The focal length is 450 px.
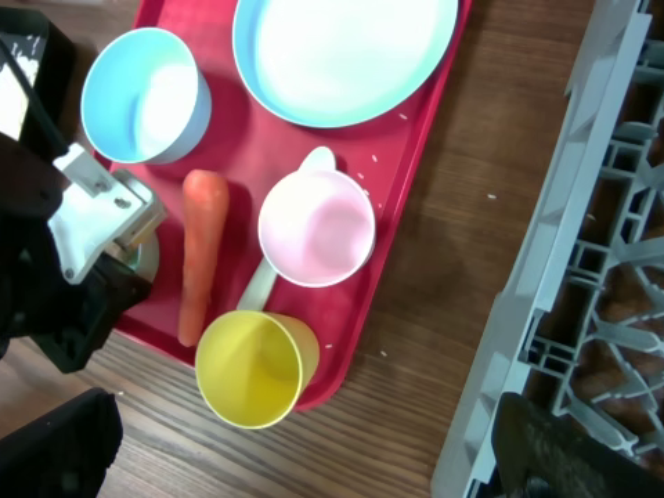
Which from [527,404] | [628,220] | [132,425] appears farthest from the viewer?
[132,425]

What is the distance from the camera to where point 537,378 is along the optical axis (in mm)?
319

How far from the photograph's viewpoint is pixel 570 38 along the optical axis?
34.1 centimetres

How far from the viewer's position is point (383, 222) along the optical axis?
1.175 feet

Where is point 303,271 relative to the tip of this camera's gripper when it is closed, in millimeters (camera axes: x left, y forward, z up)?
(13, 219, 19)

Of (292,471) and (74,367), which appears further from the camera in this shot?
(292,471)

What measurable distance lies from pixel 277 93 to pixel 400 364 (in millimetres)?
247

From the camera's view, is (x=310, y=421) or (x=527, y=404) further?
(x=310, y=421)

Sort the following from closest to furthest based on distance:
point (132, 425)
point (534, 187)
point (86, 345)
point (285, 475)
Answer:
point (86, 345)
point (534, 187)
point (285, 475)
point (132, 425)

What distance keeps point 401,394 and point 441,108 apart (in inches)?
8.87

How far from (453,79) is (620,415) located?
0.267m

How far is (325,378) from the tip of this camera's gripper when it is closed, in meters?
0.270

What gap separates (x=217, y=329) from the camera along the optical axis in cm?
30.0

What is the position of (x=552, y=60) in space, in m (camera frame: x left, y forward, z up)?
(-0.163, 0.343, 0.140)

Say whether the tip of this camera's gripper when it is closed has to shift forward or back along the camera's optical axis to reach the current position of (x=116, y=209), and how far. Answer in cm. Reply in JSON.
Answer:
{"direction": "forward", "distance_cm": 18.0}

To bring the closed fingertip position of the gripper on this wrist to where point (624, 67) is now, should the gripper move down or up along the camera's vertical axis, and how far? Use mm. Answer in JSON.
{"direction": "up", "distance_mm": 128}

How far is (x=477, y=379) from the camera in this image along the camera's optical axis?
0.307m

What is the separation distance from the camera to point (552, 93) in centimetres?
34.1

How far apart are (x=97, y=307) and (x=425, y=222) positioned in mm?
242

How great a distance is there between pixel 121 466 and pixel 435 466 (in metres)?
0.282

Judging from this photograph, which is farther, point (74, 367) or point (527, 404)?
point (74, 367)

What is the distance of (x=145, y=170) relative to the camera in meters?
0.415

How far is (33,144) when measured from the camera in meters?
0.424

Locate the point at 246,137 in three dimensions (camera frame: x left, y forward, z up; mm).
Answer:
(76, 393, 99)

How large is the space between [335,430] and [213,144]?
267 millimetres

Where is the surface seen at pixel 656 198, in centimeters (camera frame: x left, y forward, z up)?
(-21.5, 31.1, 3.4)

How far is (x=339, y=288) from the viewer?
363 millimetres
